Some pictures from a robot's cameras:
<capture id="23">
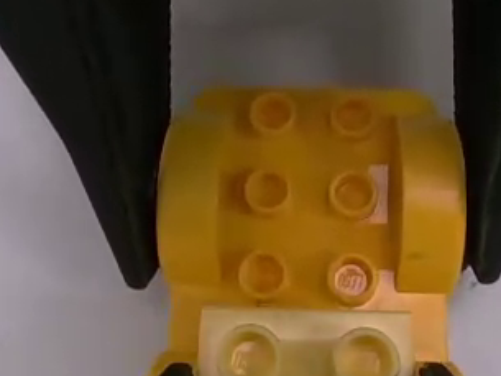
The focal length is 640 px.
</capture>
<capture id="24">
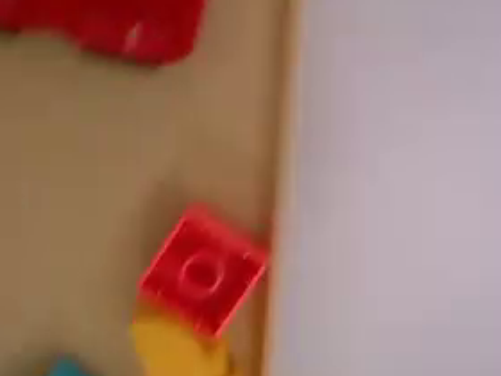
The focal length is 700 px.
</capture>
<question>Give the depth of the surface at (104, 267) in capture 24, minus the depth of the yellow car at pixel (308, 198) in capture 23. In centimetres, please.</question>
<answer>13.4 centimeters</answer>
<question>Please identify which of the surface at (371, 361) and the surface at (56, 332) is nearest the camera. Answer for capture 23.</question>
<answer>The surface at (371, 361)</answer>
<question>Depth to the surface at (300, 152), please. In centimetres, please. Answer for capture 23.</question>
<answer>12.4 centimeters</answer>
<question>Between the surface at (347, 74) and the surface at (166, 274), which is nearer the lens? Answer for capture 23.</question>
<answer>The surface at (166, 274)</answer>
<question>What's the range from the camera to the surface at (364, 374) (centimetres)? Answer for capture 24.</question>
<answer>26.6 centimeters</answer>
